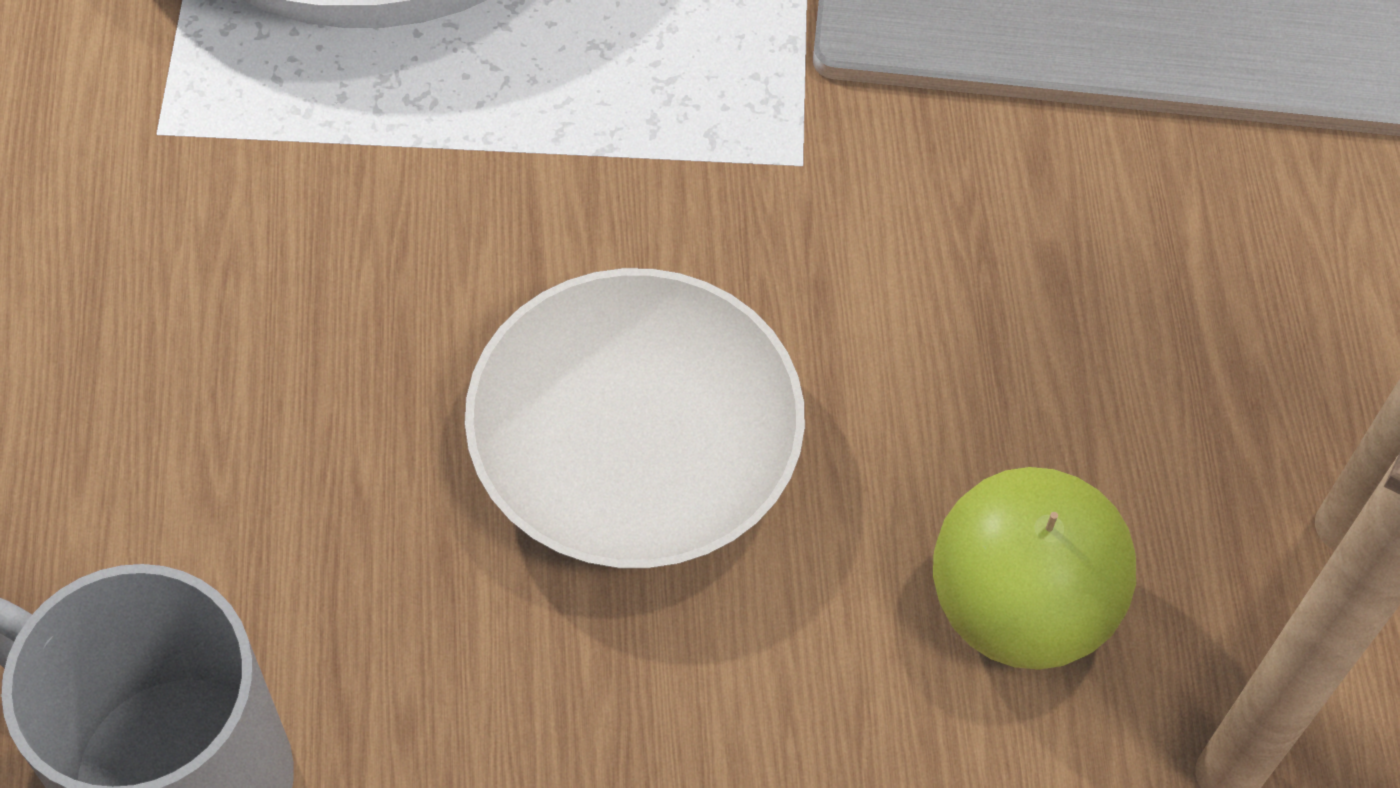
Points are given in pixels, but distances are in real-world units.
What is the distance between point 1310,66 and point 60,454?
20.30 inches

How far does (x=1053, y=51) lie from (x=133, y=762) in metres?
0.453

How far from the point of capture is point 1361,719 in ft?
2.580

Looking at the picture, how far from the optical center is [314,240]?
87.0 cm

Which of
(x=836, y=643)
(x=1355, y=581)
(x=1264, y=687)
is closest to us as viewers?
(x=1355, y=581)

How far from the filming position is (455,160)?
0.890 meters

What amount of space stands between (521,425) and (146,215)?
7.03 inches

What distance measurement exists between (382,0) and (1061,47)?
27.4 cm

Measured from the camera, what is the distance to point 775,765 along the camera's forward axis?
2.535 feet

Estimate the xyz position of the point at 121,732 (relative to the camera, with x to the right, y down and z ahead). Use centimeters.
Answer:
(-19.9, 11.6, 76.8)

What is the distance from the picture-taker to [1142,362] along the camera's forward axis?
854mm

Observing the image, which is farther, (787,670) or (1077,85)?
(1077,85)

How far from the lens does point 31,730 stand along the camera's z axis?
69.7 centimetres

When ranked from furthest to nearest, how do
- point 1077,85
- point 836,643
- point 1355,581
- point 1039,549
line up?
point 1077,85 → point 836,643 → point 1039,549 → point 1355,581

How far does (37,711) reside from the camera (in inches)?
27.89

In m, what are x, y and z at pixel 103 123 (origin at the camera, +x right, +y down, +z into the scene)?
(-0.239, -0.108, 0.894)

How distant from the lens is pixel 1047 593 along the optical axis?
74.2 centimetres

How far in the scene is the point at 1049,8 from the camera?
0.919 m

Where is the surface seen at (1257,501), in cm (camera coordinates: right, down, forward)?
(20.6, 4.0, 82.6)

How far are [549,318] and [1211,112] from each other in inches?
11.27

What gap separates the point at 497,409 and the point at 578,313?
5.0cm

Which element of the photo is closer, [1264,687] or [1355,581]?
[1355,581]

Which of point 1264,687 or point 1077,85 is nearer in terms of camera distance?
point 1264,687
